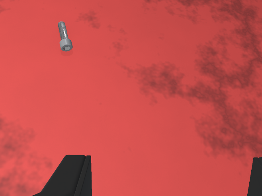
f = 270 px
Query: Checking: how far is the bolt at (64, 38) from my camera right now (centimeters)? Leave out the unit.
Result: 21
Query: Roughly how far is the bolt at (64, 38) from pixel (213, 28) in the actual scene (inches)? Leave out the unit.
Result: 6
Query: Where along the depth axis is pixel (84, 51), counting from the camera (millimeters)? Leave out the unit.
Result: 220
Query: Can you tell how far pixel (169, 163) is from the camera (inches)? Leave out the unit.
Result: 7
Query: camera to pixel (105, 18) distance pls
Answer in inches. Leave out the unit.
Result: 10
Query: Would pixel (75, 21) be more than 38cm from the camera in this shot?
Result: no
